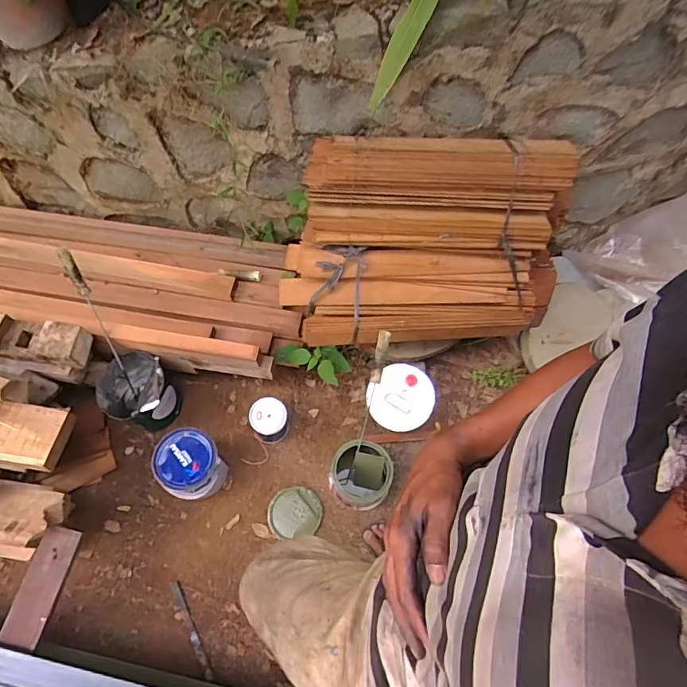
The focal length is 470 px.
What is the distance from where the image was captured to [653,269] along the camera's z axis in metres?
1.631

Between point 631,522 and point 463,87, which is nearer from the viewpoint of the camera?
point 631,522

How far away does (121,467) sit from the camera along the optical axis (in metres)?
1.420

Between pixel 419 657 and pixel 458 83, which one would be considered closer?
pixel 419 657

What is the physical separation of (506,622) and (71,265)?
1.279 m

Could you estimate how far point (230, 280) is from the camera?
1.453 meters

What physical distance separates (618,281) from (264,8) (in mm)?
1419

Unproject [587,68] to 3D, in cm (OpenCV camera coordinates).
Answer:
(61.2, -69.0, 118.6)

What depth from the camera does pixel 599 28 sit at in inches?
43.87

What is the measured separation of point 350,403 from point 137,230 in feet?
2.962

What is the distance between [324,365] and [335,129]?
2.140ft

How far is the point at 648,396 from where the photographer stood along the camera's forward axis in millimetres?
240

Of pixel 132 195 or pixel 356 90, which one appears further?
pixel 132 195

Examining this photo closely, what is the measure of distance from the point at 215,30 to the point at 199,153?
33.3 cm

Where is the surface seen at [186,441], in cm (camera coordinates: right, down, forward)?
(-41.9, 26.2, 126.0)

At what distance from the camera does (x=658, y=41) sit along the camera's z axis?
114.7 centimetres

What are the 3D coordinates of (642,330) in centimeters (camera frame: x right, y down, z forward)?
(18.3, -0.8, 28.9)

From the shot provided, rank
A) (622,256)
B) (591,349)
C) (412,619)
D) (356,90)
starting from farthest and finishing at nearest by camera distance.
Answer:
(622,256) → (356,90) → (591,349) → (412,619)

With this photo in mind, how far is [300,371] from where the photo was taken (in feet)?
5.109

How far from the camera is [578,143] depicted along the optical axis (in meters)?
1.360

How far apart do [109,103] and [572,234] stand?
5.102ft

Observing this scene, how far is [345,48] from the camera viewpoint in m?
1.070

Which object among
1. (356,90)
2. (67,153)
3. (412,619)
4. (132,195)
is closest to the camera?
(412,619)
